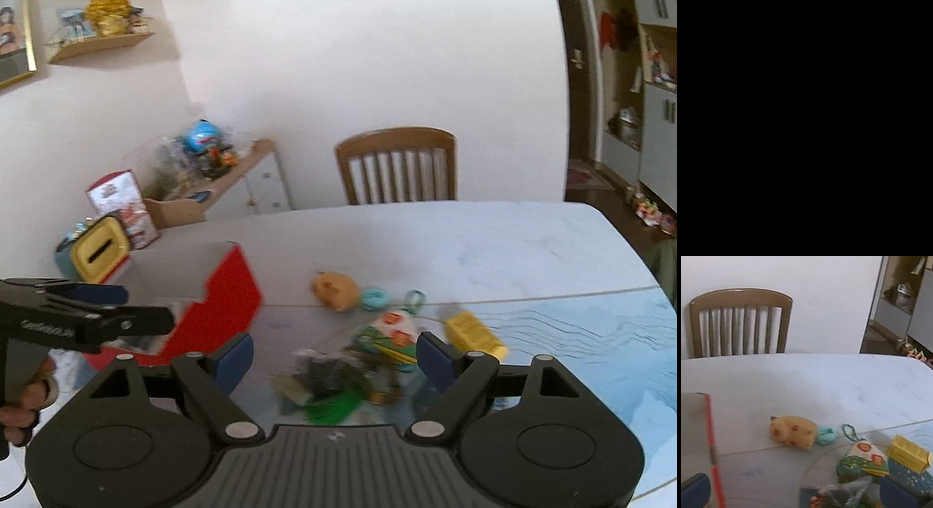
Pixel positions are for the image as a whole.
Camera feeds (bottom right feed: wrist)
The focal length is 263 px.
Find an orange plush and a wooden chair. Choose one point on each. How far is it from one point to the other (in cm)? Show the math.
Orange plush: at (791, 434), depth: about 39.6 cm
Wooden chair: at (739, 323), depth: about 111.9 cm
Offset in the image plane: about 51.3 cm
Depth offset = 111.9 - 39.6 = 72.3 cm
Distance = sqrt(offset in the image plane^2 + depth offset^2) = sqrt(51.3^2 + 72.3^2) = 88.7 cm
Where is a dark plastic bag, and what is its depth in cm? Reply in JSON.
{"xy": [837, 497], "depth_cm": 30.4}
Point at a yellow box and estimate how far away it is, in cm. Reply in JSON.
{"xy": [909, 453], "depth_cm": 40.0}
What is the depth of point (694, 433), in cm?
35.6
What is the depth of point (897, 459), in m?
0.418
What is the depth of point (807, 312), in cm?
129.2
